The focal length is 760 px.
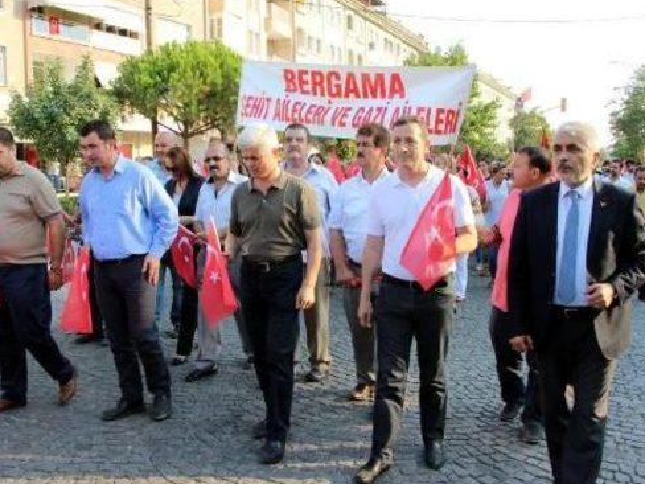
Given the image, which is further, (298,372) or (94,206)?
(298,372)

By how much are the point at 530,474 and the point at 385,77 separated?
21.6ft

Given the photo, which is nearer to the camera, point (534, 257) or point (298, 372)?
point (534, 257)

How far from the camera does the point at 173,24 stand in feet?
139

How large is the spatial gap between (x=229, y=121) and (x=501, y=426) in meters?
33.5

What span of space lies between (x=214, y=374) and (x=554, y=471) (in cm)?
313

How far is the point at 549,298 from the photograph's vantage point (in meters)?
3.62

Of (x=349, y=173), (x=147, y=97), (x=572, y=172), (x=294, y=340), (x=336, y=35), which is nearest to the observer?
(x=572, y=172)

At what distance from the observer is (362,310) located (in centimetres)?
442

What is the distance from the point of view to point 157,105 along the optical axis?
3413 cm

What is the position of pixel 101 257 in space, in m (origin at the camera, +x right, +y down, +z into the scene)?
(-1.48, 0.10, 5.00)

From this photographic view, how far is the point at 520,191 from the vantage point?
5.06 meters

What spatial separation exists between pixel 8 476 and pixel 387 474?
2111mm

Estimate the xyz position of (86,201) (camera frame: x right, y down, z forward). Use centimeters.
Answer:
(-161, -28, 508)

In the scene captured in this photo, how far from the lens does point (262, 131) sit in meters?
4.46

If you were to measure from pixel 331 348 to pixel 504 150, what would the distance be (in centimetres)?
6762

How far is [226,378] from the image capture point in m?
6.09

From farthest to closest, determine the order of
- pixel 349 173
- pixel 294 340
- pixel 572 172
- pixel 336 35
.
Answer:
pixel 336 35 → pixel 349 173 → pixel 294 340 → pixel 572 172

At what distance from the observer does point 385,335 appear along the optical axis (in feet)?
13.7

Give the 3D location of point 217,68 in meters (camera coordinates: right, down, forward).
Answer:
(-4.92, -8.14, 35.20)

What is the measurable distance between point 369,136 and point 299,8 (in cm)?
5330

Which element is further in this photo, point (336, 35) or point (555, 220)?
point (336, 35)

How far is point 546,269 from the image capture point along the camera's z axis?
11.9ft
